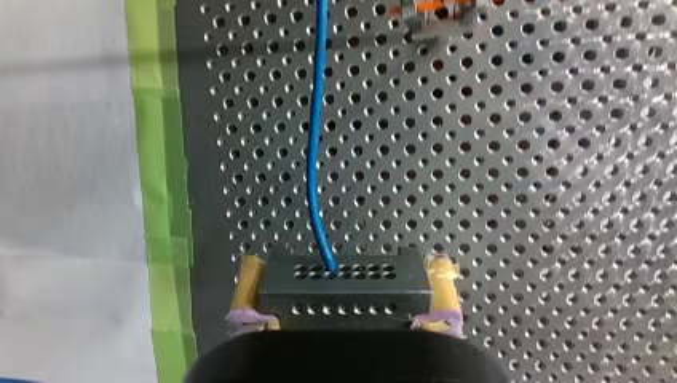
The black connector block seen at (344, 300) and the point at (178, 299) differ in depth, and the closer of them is the black connector block seen at (344, 300).
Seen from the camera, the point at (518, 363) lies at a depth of 38.7 centimetres.
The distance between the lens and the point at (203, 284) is 41.5 centimetres.
